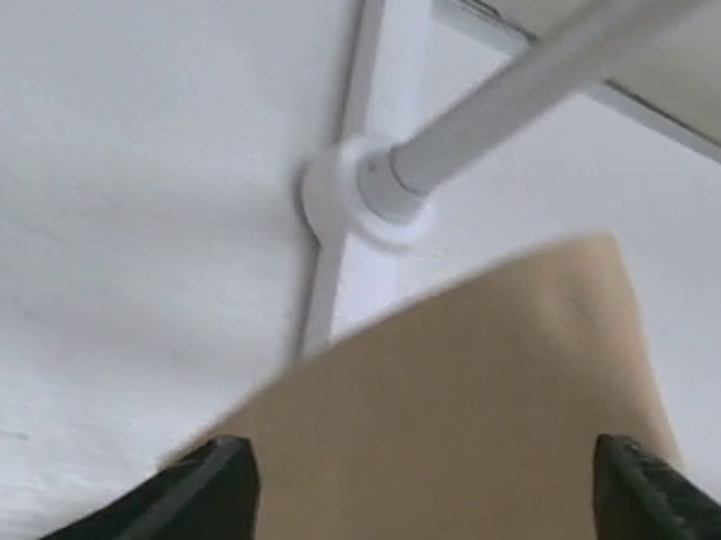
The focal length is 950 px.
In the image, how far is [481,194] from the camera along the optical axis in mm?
502

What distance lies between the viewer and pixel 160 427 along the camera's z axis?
0.360 metres

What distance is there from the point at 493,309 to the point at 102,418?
0.209 meters

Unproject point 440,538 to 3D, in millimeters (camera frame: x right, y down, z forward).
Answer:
(17, 58, 200)

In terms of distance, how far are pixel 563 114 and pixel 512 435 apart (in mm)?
409

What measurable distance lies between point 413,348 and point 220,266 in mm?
215

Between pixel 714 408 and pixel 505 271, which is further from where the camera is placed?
pixel 714 408

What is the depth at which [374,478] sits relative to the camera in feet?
0.682

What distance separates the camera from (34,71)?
0.392 meters

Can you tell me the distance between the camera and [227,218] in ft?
1.353

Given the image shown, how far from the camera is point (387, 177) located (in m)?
0.410

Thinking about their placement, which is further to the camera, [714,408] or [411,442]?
[714,408]

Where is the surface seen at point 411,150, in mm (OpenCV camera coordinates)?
(22, -49, 399)

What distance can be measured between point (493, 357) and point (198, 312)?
0.220 metres

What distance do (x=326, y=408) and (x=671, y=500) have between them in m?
0.115

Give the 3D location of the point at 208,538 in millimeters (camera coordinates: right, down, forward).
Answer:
(-20, 35, 124)

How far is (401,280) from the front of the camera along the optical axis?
450 millimetres

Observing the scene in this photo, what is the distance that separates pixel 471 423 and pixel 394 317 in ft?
0.090

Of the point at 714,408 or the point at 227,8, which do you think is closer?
the point at 227,8

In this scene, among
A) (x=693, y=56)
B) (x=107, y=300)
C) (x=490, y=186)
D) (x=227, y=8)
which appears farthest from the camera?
(x=693, y=56)

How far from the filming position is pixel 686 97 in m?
0.635

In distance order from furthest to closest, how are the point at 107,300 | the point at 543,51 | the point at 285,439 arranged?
the point at 107,300, the point at 543,51, the point at 285,439

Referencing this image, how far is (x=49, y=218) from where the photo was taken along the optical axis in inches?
14.57
